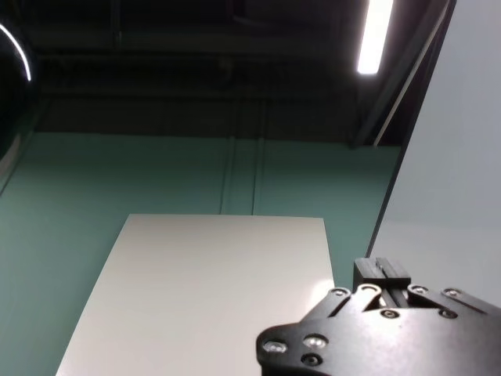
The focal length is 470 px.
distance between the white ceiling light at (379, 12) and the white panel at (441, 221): 147 centimeters
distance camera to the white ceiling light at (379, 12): 176 centimeters
